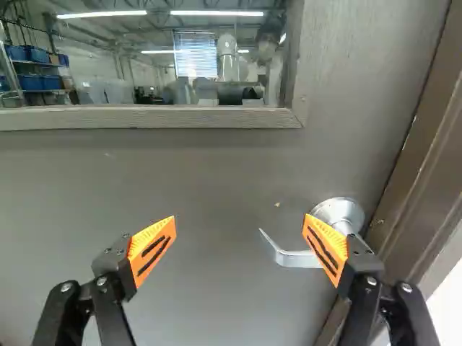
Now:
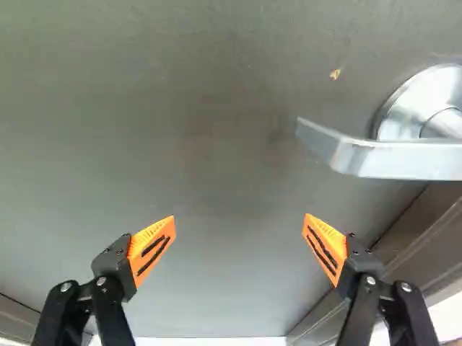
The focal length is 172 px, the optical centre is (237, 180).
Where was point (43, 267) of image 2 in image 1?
hidden
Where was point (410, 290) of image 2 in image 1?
on the gripper
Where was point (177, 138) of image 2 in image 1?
[191, 233]
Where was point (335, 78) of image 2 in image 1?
[277, 206]
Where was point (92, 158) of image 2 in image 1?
hidden
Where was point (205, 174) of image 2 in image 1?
[207, 253]
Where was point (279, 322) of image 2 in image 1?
out of view
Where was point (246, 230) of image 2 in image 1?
[236, 290]
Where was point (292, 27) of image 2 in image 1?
[252, 188]
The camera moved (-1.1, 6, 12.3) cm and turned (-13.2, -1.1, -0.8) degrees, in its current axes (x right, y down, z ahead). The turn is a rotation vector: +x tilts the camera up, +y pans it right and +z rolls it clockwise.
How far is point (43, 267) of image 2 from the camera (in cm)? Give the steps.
Same point in image 1: hidden, so can't triangulate
Depth ≈ 33.3 cm
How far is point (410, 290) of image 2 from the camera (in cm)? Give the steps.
Same point in image 1: it moves with the camera, so can't triangulate
Depth ≈ 9.6 cm
